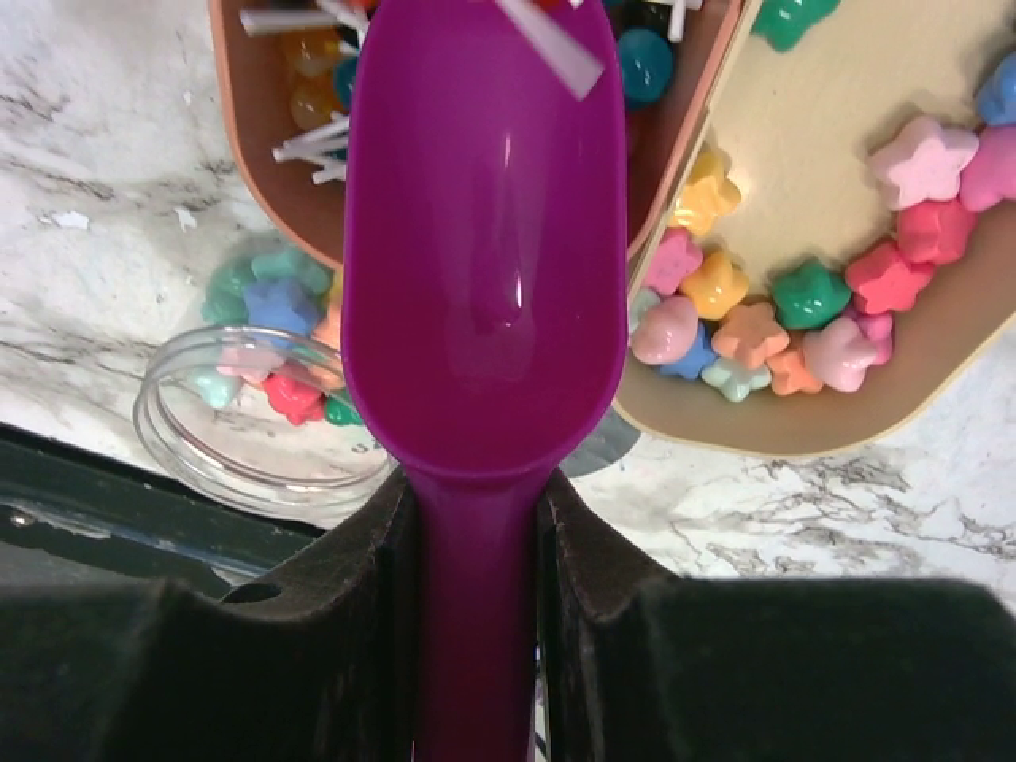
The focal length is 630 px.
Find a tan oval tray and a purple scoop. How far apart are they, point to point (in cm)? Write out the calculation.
Tan oval tray: pixel (799, 115), depth ≈ 16.5 cm
Purple scoop: pixel (484, 332), depth ≈ 14.5 cm
Difference in the image plane ≈ 10.3 cm
Depth difference = 16.5 − 14.5 = 2.0 cm
Total distance = √(difference in the image plane² + depth difference²) = √(10.3² + 2.0²) = 10.5 cm
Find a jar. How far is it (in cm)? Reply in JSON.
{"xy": [245, 411], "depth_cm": 28.7}
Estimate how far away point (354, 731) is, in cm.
6.8
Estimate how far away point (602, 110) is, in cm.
13.9
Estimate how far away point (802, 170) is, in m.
0.177
